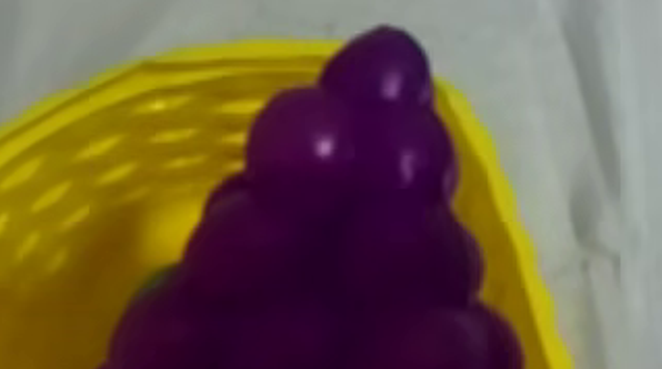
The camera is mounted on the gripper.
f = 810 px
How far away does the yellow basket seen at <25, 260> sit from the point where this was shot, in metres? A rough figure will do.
0.27m
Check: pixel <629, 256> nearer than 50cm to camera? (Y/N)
Y
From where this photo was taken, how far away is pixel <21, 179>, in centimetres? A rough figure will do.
26cm
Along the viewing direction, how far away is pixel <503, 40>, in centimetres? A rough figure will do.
38cm
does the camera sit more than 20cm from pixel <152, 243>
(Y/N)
Y
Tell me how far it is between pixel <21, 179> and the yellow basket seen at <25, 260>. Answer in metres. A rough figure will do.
0.03m
